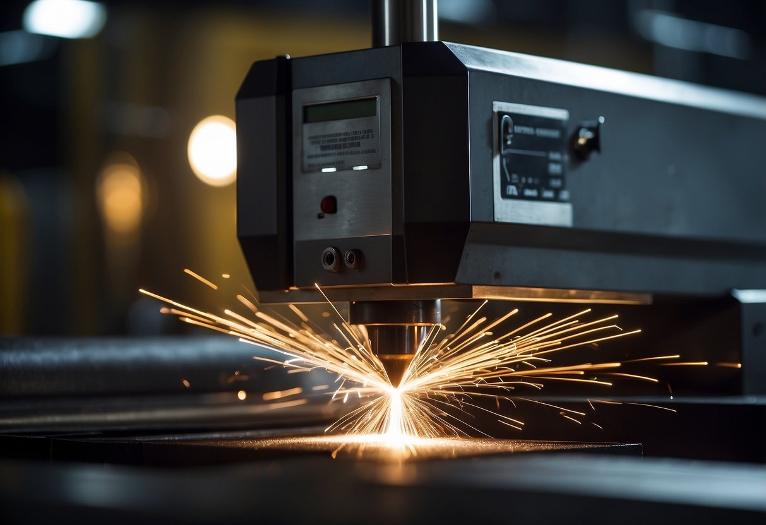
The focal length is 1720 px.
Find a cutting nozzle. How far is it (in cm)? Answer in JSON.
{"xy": [396, 330], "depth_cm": 117.1}
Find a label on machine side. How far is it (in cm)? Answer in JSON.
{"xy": [531, 165], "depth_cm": 119.0}
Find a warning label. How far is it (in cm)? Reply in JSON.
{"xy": [341, 144], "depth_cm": 117.0}
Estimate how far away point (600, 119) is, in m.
1.238
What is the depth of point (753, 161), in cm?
137.7
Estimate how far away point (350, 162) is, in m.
1.167
